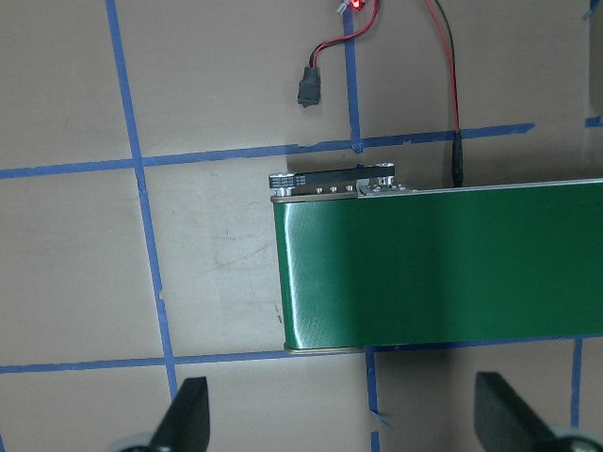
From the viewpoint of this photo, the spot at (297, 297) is 42.6 centimeters away.
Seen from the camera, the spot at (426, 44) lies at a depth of 44.2 centimeters.
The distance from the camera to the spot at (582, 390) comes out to 51.6 centimeters.
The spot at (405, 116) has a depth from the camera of 45.8 centimeters.
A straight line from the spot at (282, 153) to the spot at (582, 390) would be 44.9 centimeters long.
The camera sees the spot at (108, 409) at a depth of 54.5 centimeters.
